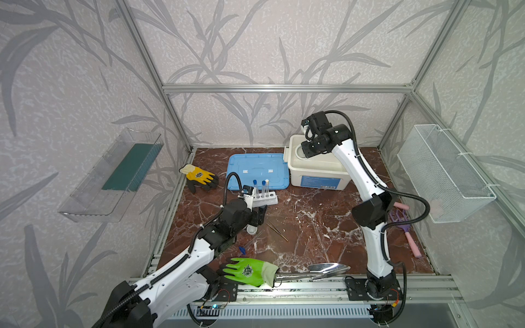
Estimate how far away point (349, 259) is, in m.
0.840
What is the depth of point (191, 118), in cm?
112.3
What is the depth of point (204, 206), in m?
0.991
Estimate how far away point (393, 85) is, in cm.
97.4
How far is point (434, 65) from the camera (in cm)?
86.8
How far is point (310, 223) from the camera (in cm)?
93.2
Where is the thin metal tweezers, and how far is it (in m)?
(275, 229), 0.903 m
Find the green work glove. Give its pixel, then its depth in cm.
(257, 272), 78.6 cm
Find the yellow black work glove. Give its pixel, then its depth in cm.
(196, 178), 106.7 cm
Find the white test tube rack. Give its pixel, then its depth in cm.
(265, 198), 97.2 cm
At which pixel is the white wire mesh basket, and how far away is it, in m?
(447, 185), 0.652 m
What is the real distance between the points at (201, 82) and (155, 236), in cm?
76.0
